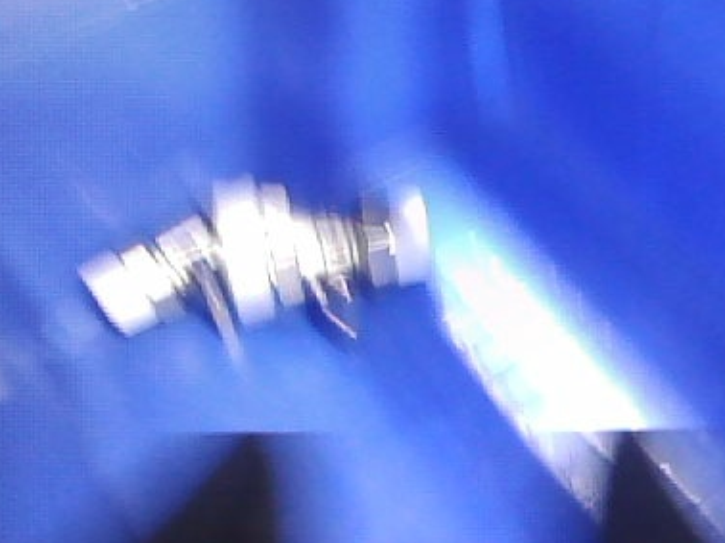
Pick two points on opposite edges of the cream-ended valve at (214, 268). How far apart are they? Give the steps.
Real span ≈ 17.0 cm
Edges: (87, 287), (429, 238)
Apparent span = √((429 − 87)² + (287 − 238)²) = 345 px
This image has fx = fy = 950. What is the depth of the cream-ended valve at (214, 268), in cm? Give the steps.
Distance from the camera = focal length × real span / apparent span = 950 × 17.0 / 345 = 46.8 cm
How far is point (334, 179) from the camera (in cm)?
51.5
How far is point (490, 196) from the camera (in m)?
0.510
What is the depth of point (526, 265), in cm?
47.4
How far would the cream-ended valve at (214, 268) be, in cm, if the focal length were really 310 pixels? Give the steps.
Distance from the camera = focal length × real span / apparent span = 310 × 17.0 / 345 = 15.3 cm
